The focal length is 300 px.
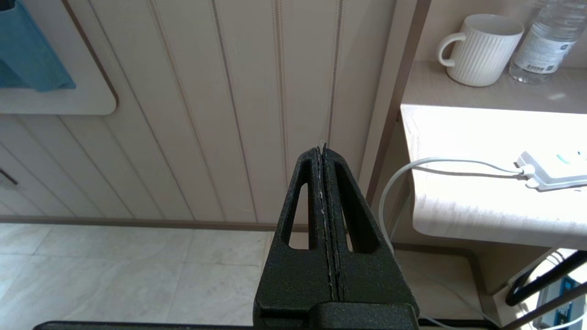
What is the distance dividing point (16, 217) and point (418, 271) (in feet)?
5.17

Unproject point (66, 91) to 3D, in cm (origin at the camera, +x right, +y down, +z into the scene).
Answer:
(-55.8, -19.3, 71.8)

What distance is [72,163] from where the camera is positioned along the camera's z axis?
925 millimetres

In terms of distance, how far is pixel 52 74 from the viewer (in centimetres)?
66.7

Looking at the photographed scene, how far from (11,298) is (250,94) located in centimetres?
111.6

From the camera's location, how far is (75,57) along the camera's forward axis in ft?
2.14

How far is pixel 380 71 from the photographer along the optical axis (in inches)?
25.86

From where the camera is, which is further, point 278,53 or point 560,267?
point 560,267

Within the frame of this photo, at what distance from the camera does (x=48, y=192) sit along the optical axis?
104.7cm

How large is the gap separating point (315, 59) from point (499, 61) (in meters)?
0.34

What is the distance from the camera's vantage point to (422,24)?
39.8cm

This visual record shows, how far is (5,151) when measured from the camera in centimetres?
90.3

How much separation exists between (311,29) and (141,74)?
15.94 inches

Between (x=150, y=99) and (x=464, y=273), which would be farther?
(x=464, y=273)

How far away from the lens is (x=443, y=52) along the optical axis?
537 millimetres

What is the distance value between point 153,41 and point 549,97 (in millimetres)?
766

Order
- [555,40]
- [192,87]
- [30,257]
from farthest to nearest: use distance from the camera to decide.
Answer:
[30,257] → [192,87] → [555,40]

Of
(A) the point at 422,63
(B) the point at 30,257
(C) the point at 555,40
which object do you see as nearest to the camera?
(C) the point at 555,40

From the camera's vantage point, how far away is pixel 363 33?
1.966ft

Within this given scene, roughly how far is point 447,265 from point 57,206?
1453 mm

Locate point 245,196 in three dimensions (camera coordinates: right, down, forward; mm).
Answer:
(-170, 90, 1026)

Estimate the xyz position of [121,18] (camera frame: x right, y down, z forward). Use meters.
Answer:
(-0.350, -0.309, 0.593)

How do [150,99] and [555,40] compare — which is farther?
[150,99]
